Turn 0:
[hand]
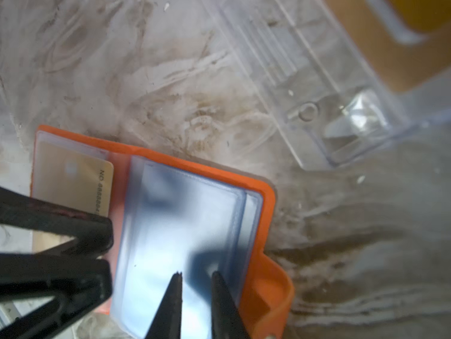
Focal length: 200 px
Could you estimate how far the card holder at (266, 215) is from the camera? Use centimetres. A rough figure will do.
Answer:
Looks like 9 cm.
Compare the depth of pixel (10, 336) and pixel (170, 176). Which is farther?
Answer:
It would be pixel (170, 176).
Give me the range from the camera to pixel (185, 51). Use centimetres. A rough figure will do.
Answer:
Roughly 10 cm from the viewpoint.
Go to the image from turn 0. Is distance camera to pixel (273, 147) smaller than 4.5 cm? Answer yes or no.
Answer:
no
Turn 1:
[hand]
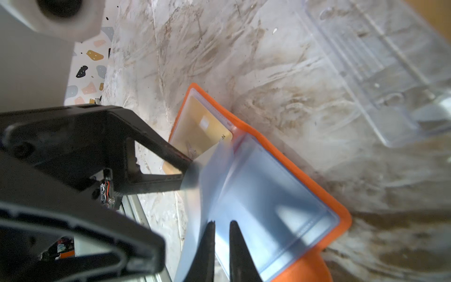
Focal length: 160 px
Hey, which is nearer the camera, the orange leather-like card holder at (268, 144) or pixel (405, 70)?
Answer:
Pixel (405, 70) is closest.
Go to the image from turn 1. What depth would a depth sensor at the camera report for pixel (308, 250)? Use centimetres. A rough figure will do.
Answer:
It's about 9 cm away.
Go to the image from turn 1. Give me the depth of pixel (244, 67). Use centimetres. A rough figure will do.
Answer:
About 14 cm from the camera.
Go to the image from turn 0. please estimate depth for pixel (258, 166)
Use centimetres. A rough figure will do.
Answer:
9 cm or so.
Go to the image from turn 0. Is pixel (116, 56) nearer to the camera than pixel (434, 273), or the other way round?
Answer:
The nearer one is pixel (434, 273).
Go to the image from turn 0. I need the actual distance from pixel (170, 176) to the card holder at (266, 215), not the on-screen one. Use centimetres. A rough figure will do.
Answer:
Around 5 cm, point to point.
